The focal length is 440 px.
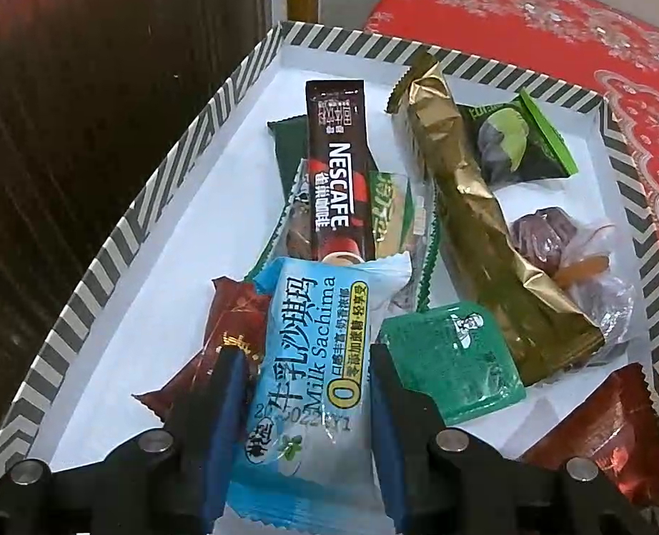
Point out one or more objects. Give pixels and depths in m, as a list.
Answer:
- Nescafe stick (339,174): 0.164 m
- green sauce tub (452,361): 0.146 m
- green plum packet (523,140): 0.209 m
- long gold packet (480,232): 0.167 m
- light blue Milk Sachima packet (312,389): 0.106 m

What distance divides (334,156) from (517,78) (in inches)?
6.26

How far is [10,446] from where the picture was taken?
0.103 metres

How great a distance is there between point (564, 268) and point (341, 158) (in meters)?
0.099

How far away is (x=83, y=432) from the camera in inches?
5.36

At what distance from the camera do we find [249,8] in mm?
569

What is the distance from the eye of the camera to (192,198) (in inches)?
7.99

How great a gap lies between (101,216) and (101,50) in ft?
0.548

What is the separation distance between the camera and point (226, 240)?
19.2 cm

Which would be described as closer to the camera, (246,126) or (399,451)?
(399,451)

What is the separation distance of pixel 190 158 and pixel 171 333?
8.0cm

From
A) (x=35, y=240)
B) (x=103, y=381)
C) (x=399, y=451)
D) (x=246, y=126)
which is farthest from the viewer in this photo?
(x=35, y=240)

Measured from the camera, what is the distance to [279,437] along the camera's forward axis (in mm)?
100

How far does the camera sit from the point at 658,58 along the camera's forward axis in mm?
411

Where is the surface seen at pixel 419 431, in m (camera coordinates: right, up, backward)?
(0.019, -0.034, -0.085)

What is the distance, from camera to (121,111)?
1.248ft

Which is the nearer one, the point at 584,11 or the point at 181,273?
the point at 181,273

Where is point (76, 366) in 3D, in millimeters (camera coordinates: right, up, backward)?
(-90, -37, -137)
